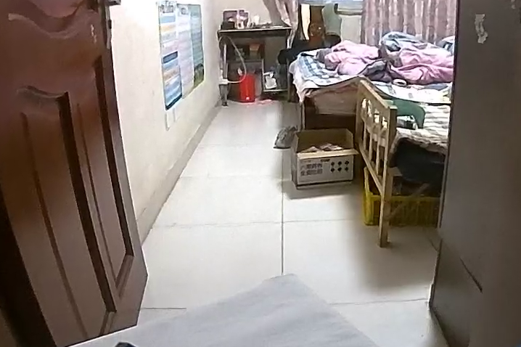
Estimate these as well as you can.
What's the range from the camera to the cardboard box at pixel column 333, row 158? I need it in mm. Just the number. 2109
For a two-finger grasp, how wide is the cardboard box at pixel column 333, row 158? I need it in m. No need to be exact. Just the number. 0.30
